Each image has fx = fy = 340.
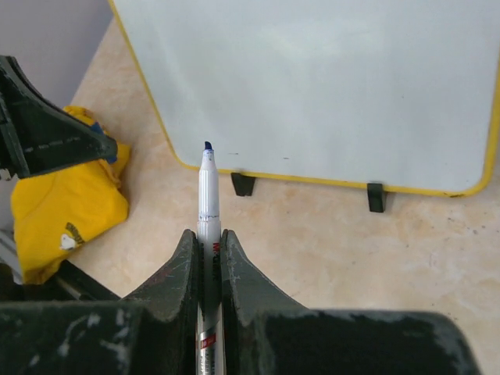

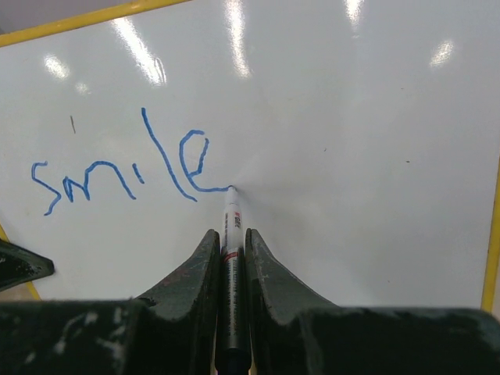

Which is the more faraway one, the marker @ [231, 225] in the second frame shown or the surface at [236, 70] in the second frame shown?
the surface at [236, 70] in the second frame shown
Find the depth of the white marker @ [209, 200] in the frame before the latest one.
about 5.3 inches
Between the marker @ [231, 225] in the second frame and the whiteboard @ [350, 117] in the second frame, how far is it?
about 3.4 inches
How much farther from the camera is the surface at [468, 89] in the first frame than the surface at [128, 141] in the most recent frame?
1.3 inches
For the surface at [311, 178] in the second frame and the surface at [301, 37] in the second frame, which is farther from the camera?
the surface at [311, 178] in the second frame
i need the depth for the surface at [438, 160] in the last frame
about 7.1 inches
